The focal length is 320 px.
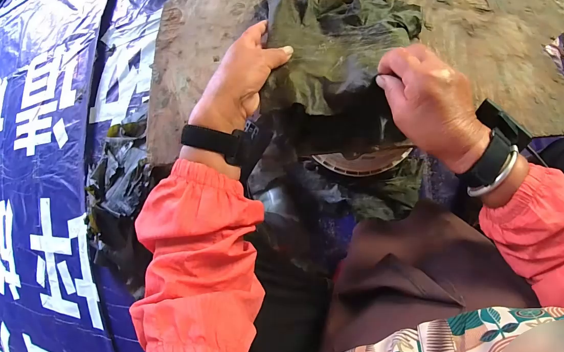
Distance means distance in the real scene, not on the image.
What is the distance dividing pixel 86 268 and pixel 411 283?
0.999 metres

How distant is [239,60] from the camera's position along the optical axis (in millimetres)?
310

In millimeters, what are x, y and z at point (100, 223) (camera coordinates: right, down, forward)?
(-481, 130, 719)

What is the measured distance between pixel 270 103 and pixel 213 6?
0.741ft

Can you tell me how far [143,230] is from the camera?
0.956ft

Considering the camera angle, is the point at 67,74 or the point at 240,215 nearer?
the point at 240,215

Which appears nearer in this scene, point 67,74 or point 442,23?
point 442,23

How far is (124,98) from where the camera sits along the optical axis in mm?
911

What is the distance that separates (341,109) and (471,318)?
27.0 cm

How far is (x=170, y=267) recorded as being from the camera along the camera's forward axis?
269 mm

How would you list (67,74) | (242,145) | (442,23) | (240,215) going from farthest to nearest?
1. (67,74)
2. (442,23)
3. (242,145)
4. (240,215)

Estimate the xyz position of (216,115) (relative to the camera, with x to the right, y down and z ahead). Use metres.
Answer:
(-0.066, -0.058, 0.303)

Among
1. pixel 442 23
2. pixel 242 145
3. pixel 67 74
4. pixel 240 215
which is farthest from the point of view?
pixel 67 74

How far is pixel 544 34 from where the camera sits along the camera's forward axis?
35.8 cm

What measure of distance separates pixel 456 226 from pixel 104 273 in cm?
98.0

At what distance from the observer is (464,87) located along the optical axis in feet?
0.828

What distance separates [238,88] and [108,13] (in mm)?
1043

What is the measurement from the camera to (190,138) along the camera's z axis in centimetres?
30.4

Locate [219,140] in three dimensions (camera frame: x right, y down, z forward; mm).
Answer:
(-63, -34, 307)

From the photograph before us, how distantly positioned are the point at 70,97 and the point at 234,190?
3.369ft

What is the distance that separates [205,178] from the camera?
0.291 metres

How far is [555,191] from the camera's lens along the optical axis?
214 millimetres
